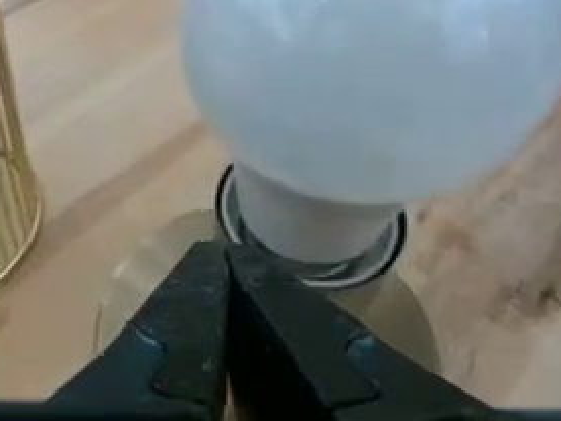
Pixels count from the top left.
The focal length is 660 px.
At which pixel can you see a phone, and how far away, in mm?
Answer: This photo doesn't show any phone.
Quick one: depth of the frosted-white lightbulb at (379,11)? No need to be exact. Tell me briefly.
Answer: 94 mm, roughly.
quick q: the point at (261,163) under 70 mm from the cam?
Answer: No
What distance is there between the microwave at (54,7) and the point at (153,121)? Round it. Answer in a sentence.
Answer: I can't find the microwave in this picture.
